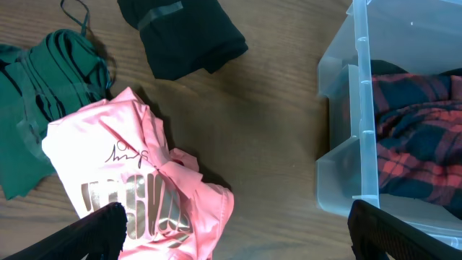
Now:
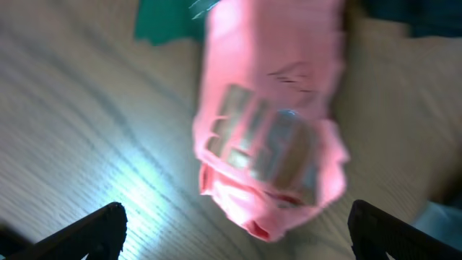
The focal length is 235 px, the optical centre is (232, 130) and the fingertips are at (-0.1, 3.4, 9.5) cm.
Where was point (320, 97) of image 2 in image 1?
[152, 152]
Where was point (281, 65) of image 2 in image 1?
[109, 151]
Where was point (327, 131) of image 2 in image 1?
[174, 169]
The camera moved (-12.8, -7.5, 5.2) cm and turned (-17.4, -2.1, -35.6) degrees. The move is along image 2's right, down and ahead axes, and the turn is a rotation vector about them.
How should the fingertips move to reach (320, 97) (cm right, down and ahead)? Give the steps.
In image 1: (152, 152)
Lens distortion: small
With the camera's turn undone = (152, 152) rotated by (17.4, 2.1, 35.6) degrees = (182, 34)
Shift in x = 182 - 320 = -138 px
Pixels from centre = 182 - 232 = -50 px
Depth = (focal length * move right - pixels from centre * move ahead) / shift = (235 * (-12.8) - (-50) * 5.2) / (-138) = (-3008 - (-260)) / (-138) = -2748 / (-138) = 19.9 cm
Right of the camera = (x - centre x) * depth / focal length = (320 - 232) * 19.9 / 235 = 7.5 cm
Down from the camera = (y - centre y) * depth / focal length = (97 - 130) * 19.9 / 235 = -2.8 cm
From the fingertips = (right, down, depth) - fingertips = (7.5, -2.8, 19.9) - (-0.1, 3.4, 9.5) = (7.6, -6.2, 10.4) cm
Between the fingers? no
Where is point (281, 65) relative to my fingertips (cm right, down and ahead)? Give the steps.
In image 1: (109, 151)
Lens distortion: small
With the camera's turn undone = (109, 151) rotated by (17.4, 2.1, 35.6) degrees = (145, 6)
Shift in x = 145 - 281 = -136 px
Pixels from centre = 145 - 232 = -87 px
Depth = (focal length * move right - pixels from centre * move ahead) / shift = (235 * (-12.8) - (-87) * 5.2) / (-136) = (-3008 - (-452.4)) / (-136) = -2555.6 / (-136) = 18.8 cm
Right of the camera = (x - centre x) * depth / focal length = (281 - 232) * 18.8 / 235 = 3.9 cm
Down from the camera = (y - centre y) * depth / focal length = (65 - 130) * 18.8 / 235 = -5.2 cm
From the fingertips = (right, down, depth) - fingertips = (3.9, -5.2, 18.8) - (-0.1, 3.4, 9.5) = (4.0, -8.6, 9.3) cm
Between the fingers? no
